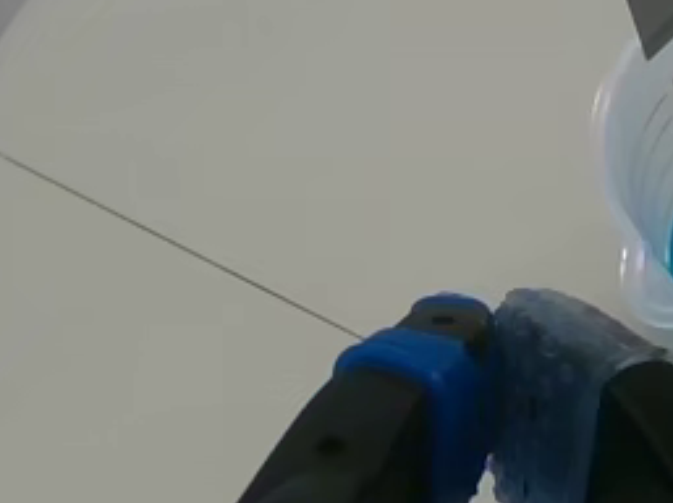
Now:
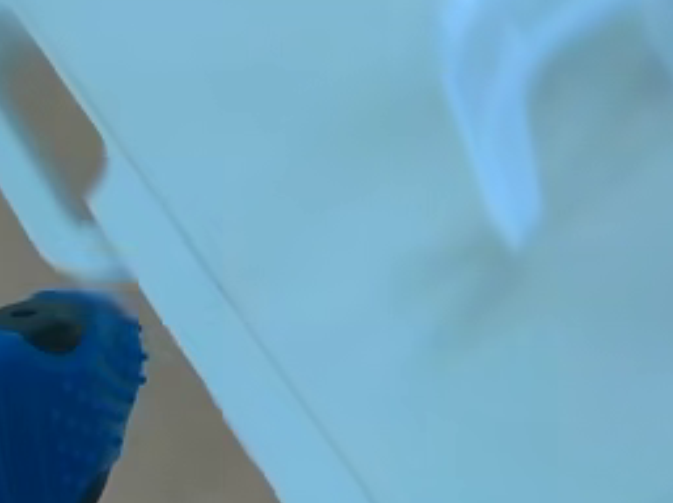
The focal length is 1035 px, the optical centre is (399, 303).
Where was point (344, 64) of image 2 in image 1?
out of view
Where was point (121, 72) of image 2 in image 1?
out of view
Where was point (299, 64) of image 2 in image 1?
out of view
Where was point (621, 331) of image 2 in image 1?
out of view
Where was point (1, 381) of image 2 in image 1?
on the gripper
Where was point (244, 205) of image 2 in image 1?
out of view
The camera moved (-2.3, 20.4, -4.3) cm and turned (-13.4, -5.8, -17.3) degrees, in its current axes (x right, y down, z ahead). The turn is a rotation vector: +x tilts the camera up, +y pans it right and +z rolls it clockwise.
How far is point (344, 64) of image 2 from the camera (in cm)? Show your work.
Same point in image 1: out of view, so can't triangulate
Depth by eye ≈ 31.9 cm
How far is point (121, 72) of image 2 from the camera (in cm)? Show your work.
Same point in image 1: out of view, so can't triangulate
Depth by eye ≈ 35.1 cm
